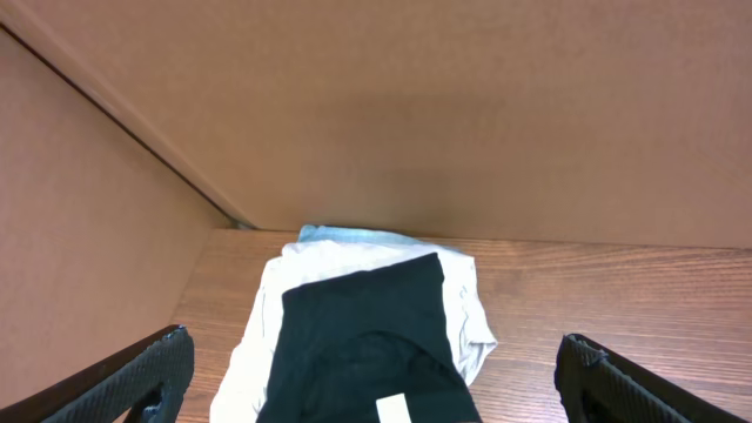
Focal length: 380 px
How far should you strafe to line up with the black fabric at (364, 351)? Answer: Left 0.5 in.
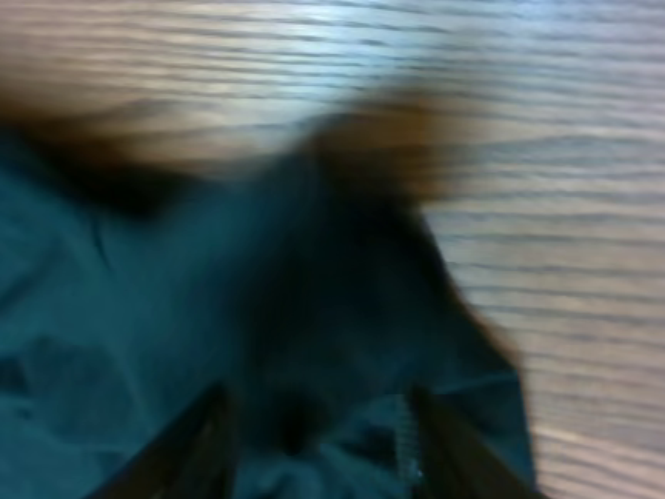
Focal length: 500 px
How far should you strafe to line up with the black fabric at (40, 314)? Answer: Left 5.6 in.
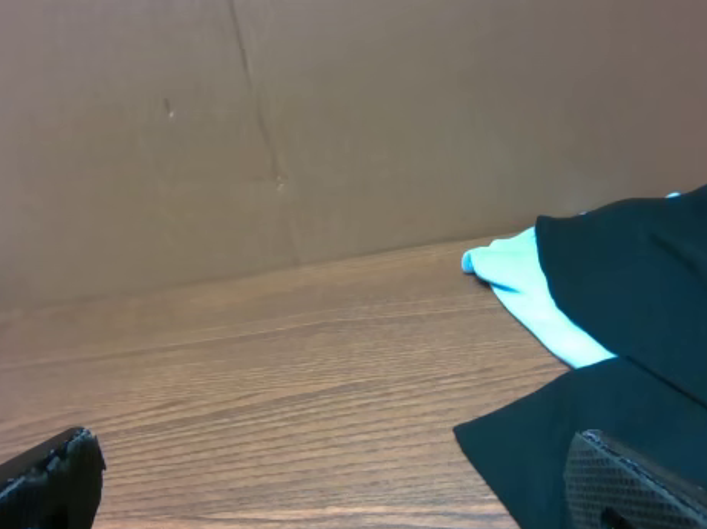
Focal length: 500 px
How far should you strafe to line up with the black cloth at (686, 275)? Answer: Right 11.1 in.
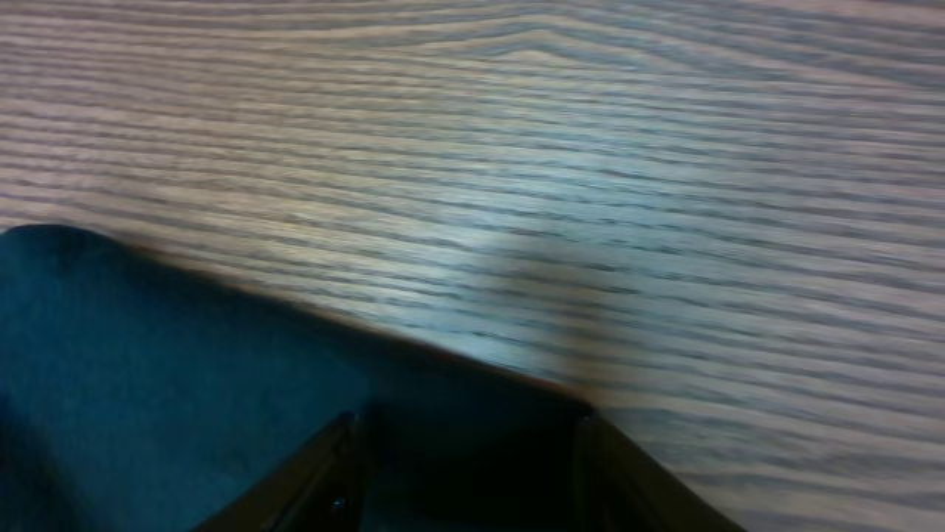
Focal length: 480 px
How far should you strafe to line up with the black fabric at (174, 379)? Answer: Left 2.9 in.
